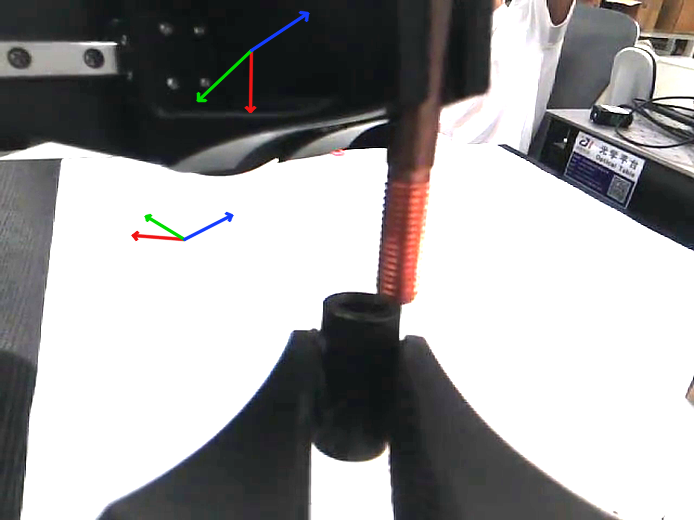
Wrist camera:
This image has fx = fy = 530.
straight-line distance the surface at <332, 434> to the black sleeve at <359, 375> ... 1.5 centimetres
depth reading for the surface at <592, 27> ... 101.1 centimetres
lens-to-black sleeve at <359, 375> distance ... 10.6 centimetres
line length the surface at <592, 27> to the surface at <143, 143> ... 108.7 centimetres
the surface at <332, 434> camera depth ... 11.0 centimetres
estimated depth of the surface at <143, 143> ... 12.2 centimetres
